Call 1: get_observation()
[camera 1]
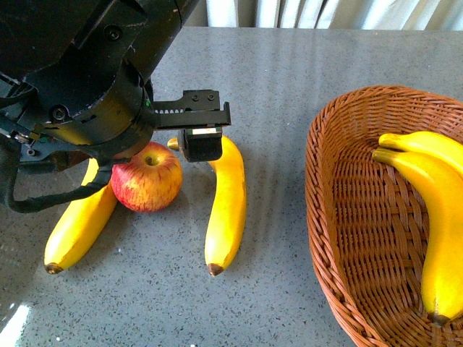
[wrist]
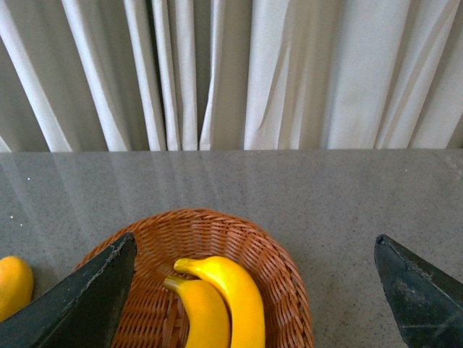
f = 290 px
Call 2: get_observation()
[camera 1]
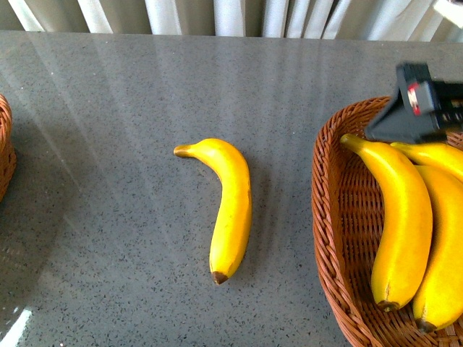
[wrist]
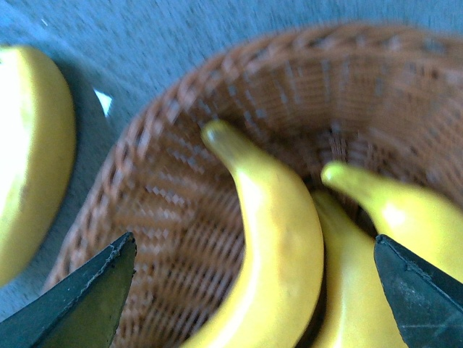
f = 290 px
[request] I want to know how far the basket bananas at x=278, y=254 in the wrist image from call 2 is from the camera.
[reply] 5.1 in
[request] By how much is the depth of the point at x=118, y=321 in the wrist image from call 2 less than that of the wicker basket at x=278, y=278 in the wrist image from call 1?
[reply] 8.3 in
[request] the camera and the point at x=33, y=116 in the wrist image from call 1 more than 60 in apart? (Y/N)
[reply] N
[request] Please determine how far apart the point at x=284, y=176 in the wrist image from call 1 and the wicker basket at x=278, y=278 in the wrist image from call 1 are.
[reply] 11.3 in
